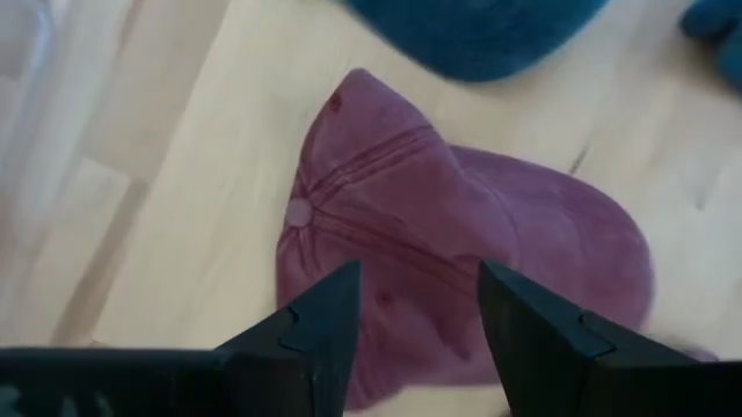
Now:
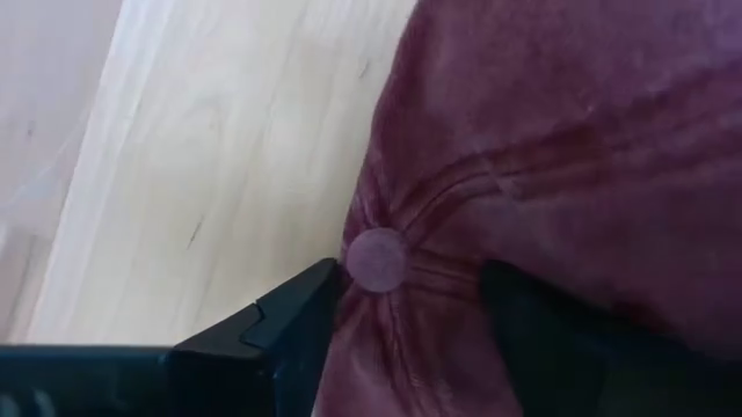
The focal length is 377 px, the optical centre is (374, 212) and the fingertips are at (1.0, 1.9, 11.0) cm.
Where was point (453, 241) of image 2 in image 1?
[335, 207]
